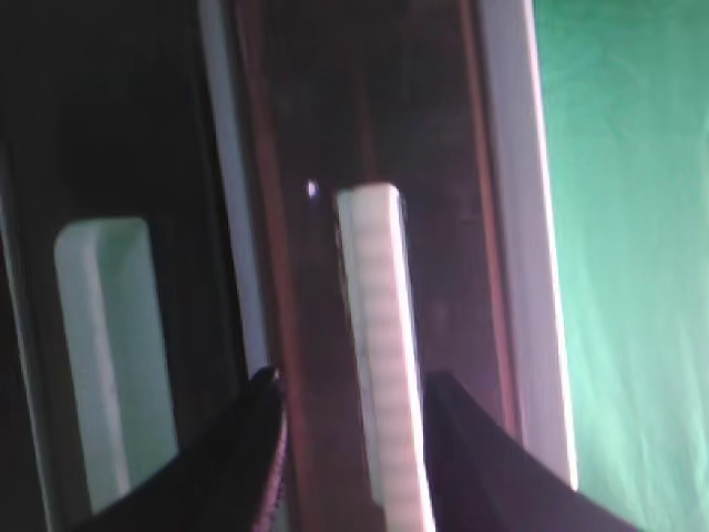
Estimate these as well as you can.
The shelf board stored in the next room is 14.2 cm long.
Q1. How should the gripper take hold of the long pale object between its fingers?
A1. Grip it gently by its long sides.

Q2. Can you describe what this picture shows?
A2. A close-up of two dark gripper fingers around a long pale object against a dark panel, with another pale green bar to the left and a green surface to the right.

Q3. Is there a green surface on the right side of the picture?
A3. Yes, there is.

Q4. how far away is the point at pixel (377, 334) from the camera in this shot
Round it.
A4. 15cm from the camera.

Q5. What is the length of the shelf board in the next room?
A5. The shelf board is 14.2 cm long.

